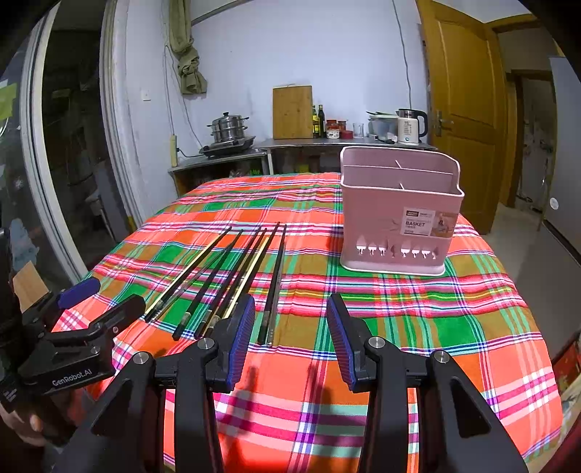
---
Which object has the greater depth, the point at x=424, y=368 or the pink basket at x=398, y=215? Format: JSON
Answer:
{"value": "pink basket at x=398, y=215"}
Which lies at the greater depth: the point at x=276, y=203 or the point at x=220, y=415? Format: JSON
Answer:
{"value": "point at x=276, y=203"}
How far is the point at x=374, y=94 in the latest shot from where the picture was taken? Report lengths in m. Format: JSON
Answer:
{"value_m": 1.34}
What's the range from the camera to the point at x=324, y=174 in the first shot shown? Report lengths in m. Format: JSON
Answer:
{"value_m": 0.66}
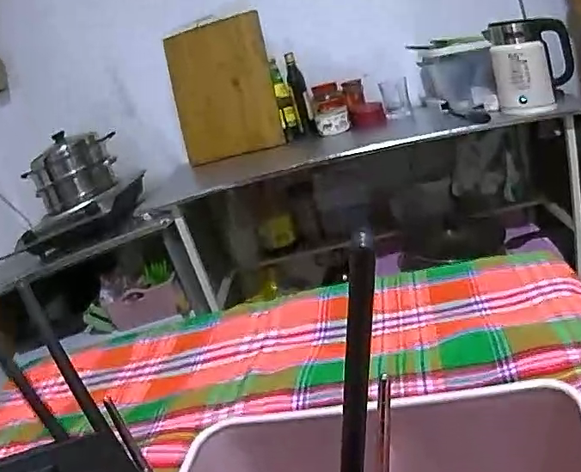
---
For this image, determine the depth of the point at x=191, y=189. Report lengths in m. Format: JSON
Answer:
{"value_m": 1.32}
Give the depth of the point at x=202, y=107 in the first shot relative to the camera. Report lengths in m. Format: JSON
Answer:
{"value_m": 1.54}
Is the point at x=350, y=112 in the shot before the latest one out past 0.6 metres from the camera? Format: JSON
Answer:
{"value": true}
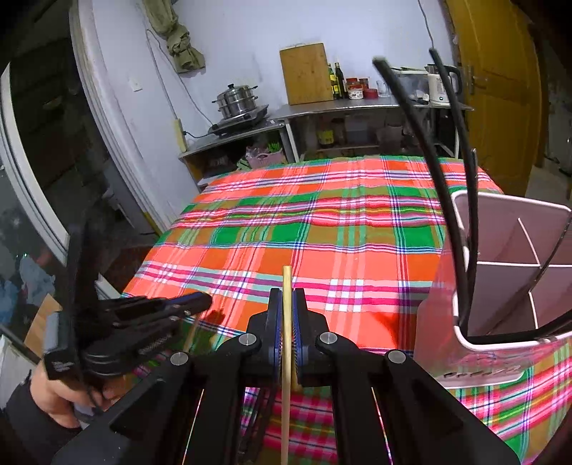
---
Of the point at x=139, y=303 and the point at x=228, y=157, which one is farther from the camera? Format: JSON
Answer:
{"value": "point at x=228, y=157"}
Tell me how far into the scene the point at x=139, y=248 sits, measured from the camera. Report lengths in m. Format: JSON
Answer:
{"value_m": 1.81}
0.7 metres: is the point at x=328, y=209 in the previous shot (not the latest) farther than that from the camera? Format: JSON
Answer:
{"value": true}
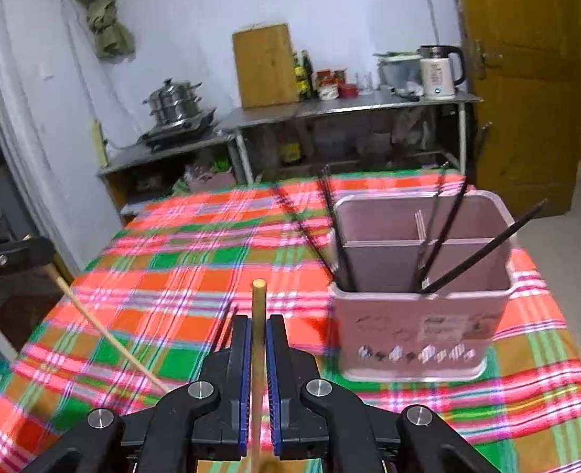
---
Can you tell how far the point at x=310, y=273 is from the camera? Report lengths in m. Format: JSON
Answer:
{"value_m": 0.42}
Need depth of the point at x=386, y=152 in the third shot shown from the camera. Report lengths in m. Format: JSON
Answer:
{"value_m": 1.20}
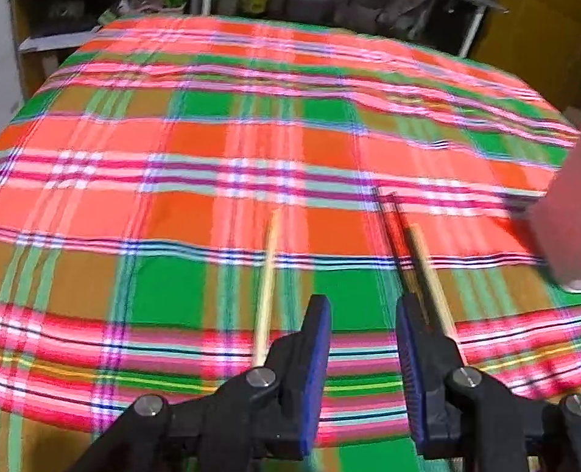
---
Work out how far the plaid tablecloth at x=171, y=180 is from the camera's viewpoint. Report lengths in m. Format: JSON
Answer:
{"value_m": 0.26}
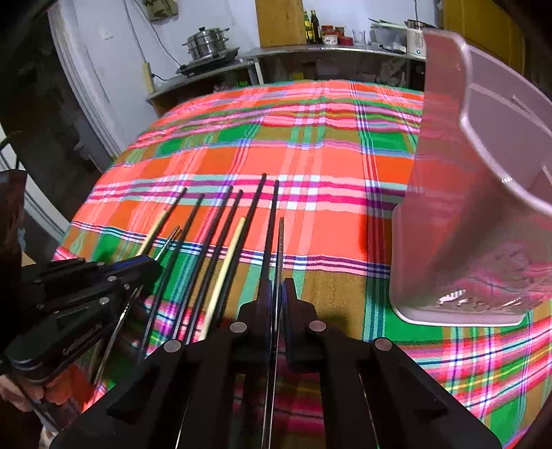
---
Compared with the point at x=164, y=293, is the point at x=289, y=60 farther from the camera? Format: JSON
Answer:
{"value": true}
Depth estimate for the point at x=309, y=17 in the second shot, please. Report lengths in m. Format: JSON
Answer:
{"value_m": 1.53}
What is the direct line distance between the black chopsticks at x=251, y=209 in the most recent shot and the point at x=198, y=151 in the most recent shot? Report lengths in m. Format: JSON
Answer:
{"value_m": 0.13}
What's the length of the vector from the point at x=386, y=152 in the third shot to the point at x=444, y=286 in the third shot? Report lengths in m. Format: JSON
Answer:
{"value_m": 1.34}
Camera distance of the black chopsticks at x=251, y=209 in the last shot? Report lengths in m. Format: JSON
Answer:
{"value_m": 0.18}
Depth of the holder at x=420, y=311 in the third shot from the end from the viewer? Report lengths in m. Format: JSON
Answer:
{"value_m": 0.22}
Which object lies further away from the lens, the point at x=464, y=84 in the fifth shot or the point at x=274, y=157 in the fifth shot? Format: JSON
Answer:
{"value": "point at x=464, y=84 in the fifth shot"}
